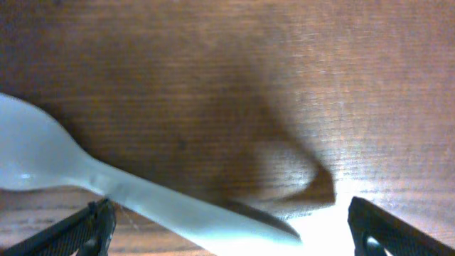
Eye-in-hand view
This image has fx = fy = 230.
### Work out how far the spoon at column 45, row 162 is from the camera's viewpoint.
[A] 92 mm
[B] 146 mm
[A] 92 mm

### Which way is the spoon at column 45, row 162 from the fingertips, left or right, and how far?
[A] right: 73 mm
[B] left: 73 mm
[B] left: 73 mm

